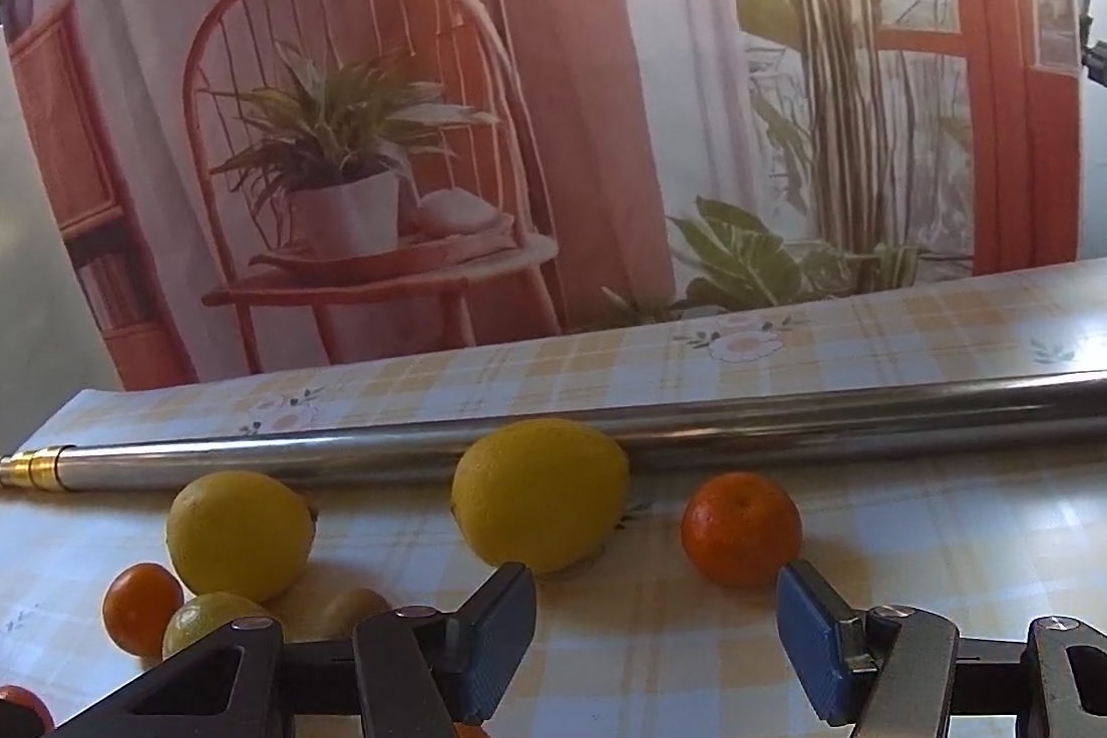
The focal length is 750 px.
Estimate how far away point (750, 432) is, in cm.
28.3
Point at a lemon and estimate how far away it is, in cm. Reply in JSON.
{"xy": [538, 496], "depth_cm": 24.1}
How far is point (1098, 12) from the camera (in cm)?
65.1
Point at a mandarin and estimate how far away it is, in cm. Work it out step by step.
Location: (742, 526)
Edge pixels: (701, 575), (780, 485)
Span in the image = sqrt((780 - 701)**2 + (575 - 485)**2) = 120 px
True span ~ 3.8 cm
Distance = focal length * true span / span in the image = 750 * 3.8 / 120 = 23.8 cm
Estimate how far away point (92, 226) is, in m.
0.76
